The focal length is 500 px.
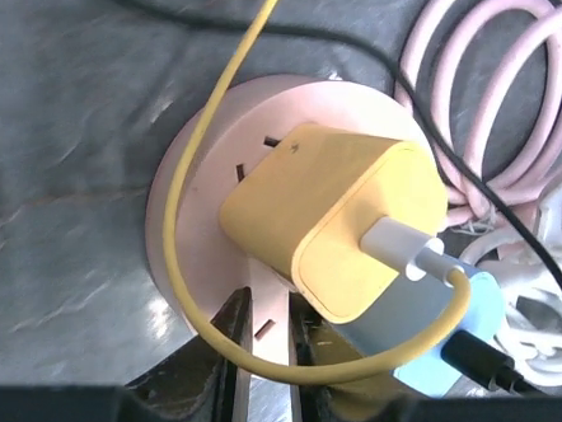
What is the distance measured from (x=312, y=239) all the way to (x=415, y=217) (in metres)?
0.03

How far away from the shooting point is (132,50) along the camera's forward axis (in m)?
0.14

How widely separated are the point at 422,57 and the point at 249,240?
0.12m

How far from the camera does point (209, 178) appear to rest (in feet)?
0.44

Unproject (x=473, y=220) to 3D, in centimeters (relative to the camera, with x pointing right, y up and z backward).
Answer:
(8.7, -0.4, -22.7)

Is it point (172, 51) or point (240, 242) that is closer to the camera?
point (240, 242)

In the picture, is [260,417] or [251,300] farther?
[260,417]

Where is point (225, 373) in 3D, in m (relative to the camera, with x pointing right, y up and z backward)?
(-0.010, -0.029, -0.086)

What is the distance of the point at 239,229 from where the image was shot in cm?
12.6

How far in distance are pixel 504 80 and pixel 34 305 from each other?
0.614 feet

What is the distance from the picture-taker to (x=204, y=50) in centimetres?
15.5

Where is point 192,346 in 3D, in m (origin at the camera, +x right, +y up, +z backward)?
(-0.018, -0.027, -0.099)

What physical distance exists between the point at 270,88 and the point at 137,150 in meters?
0.04

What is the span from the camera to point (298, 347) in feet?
0.32

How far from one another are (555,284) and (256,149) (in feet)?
0.51

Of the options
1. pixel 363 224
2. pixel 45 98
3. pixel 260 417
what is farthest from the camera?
pixel 260 417

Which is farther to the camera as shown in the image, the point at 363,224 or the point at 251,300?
the point at 251,300

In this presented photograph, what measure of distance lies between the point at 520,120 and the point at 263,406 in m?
0.17

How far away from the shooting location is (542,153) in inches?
9.42

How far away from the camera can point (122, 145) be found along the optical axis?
150 millimetres

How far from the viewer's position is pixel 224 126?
0.14 metres

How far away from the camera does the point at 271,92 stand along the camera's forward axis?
14.1 cm

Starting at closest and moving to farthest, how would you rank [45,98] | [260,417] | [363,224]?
1. [363,224]
2. [45,98]
3. [260,417]
